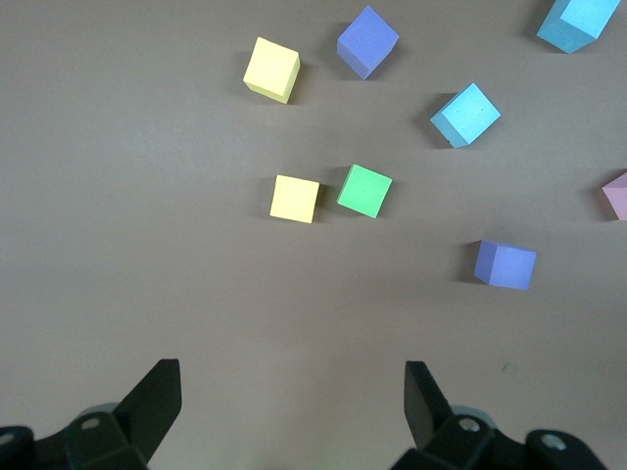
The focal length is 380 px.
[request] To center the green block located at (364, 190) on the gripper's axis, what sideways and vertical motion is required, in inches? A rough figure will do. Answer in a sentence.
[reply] Aligning the claw with the green block located at (364, 190) in the gripper frame takes 3 inches right and 4 inches up.
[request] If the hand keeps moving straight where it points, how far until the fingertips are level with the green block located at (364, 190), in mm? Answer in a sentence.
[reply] The gripper's remaining advance to be level with the green block located at (364, 190) is 399 millimeters.
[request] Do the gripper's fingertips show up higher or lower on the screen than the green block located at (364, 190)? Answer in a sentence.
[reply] In the picture, the gripper's fingertips appear lower than the green block located at (364, 190).
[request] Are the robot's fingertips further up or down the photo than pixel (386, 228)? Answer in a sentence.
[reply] In the photo, the robot's fingertips appear further down.
